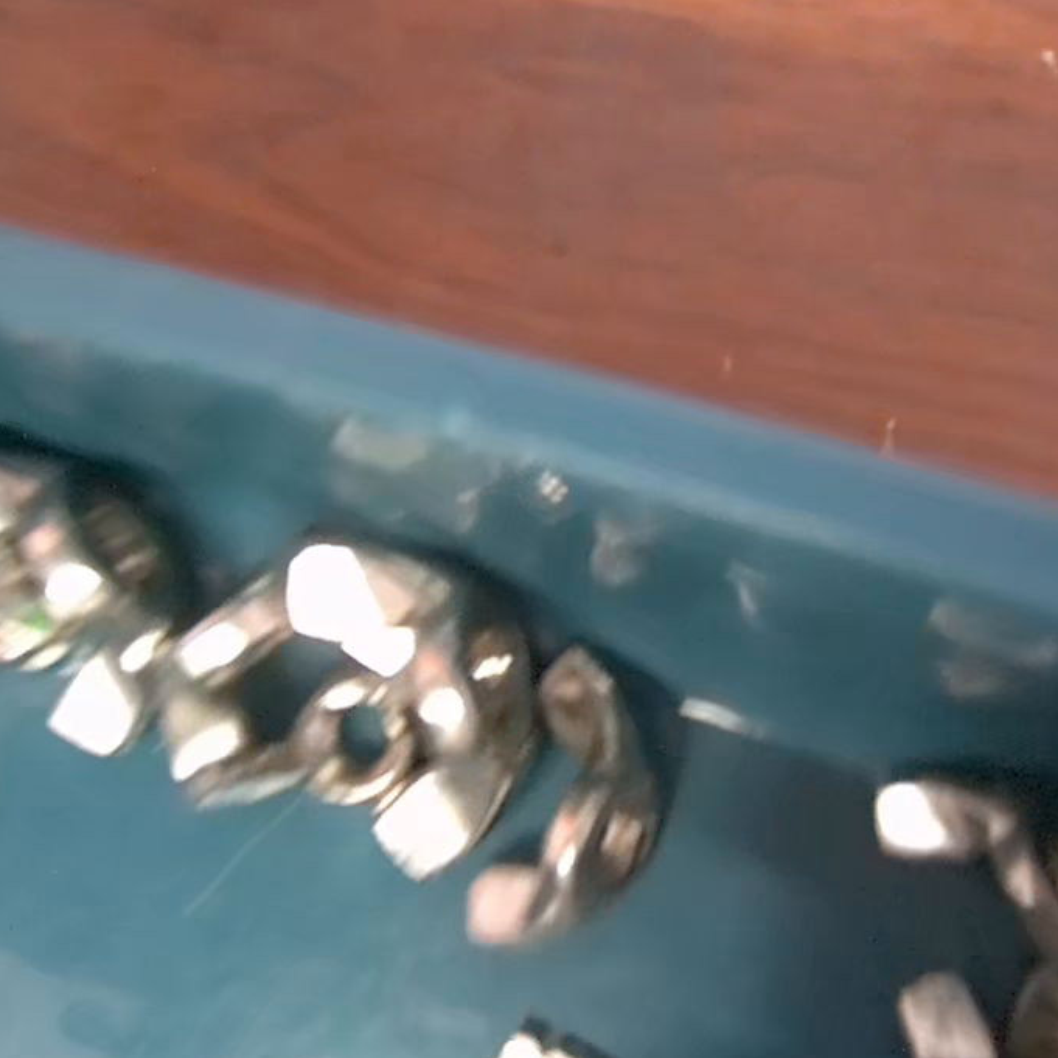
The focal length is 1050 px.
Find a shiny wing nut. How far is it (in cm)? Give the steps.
Location: (530, 900)
Opposite edges: (536, 940), (619, 696)
Apparent span = √((619 − 536)² + (940 − 696)²) = 258 px
Actual span ≈ 2.9 cm
Distance = focal length × actual span ÷ apparent span = 1050 × 2.9 ÷ 258 = 11.8 cm
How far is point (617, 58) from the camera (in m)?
0.139
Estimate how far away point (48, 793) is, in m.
0.142
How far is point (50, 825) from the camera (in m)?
0.141
